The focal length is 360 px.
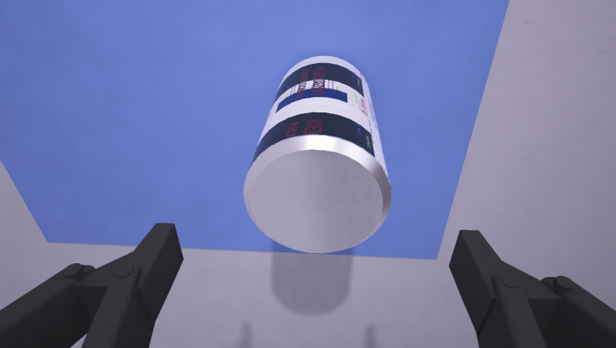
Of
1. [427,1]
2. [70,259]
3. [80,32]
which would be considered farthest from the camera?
[70,259]

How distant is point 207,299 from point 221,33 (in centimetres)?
29.2

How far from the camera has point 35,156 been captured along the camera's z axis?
30.2cm

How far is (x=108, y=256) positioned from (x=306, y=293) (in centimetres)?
21.1

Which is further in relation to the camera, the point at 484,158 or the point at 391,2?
the point at 484,158

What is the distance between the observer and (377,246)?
0.334 m

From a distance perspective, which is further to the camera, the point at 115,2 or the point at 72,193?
the point at 72,193

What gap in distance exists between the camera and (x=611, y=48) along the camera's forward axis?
0.227 m

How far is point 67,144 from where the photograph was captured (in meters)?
0.293

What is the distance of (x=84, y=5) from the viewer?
0.760 ft

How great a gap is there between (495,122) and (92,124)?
0.308 metres

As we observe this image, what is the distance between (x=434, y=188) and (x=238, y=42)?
0.189 m

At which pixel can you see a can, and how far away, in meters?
[319,161], 0.143 meters

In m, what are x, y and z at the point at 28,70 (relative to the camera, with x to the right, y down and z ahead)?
(-0.204, -0.075, 0.259)

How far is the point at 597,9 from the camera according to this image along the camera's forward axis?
21.5 centimetres

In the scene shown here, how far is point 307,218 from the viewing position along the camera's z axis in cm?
16.0

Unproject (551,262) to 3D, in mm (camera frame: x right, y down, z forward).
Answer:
(229, 84, 334)

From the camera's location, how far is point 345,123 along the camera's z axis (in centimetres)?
15.5
